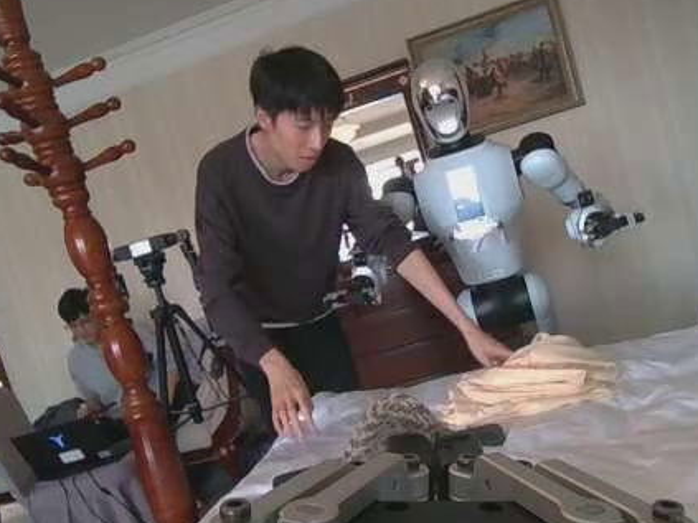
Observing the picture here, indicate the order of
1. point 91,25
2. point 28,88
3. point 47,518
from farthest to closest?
1. point 91,25
2. point 47,518
3. point 28,88

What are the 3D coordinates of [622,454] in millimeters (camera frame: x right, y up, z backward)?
(408, -288, -921)

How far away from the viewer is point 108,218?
4.101 metres

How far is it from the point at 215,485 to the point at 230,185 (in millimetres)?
2197

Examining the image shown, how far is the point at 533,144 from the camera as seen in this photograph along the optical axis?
1.744 m

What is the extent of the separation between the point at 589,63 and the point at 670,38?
40.8 cm

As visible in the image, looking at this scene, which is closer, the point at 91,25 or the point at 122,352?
the point at 122,352

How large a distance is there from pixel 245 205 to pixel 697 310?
8.984ft

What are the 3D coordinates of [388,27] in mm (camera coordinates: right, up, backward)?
(220, 1268, -3567)

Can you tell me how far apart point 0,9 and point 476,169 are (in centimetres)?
112.7

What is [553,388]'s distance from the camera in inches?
45.26

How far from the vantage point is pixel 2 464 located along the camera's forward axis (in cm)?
267.4

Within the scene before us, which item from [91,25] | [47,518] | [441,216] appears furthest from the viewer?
[91,25]

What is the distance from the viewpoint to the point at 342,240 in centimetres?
175.6

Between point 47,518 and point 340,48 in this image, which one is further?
point 340,48

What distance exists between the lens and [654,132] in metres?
3.270

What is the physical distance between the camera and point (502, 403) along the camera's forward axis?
46.27 inches

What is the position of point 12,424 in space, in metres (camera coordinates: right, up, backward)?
(-1.461, -0.715, -2.878)

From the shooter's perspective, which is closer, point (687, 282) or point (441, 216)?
point (441, 216)

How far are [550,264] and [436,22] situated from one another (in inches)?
56.78

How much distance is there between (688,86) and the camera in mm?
3208

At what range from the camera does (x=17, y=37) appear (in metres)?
1.372

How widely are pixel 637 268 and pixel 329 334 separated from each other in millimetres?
2187
